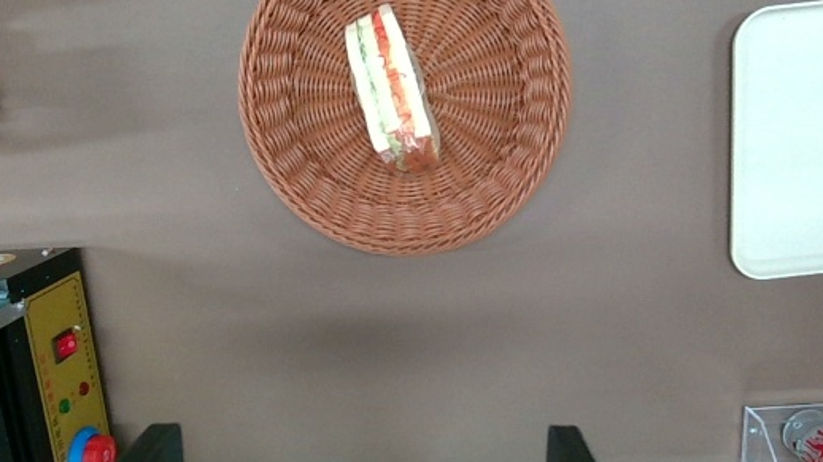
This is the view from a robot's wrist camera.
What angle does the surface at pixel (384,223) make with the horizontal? about 51°
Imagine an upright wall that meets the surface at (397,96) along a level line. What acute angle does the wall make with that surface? about 49°
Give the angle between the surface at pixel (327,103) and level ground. about 0°
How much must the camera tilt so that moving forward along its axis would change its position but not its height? about 77°
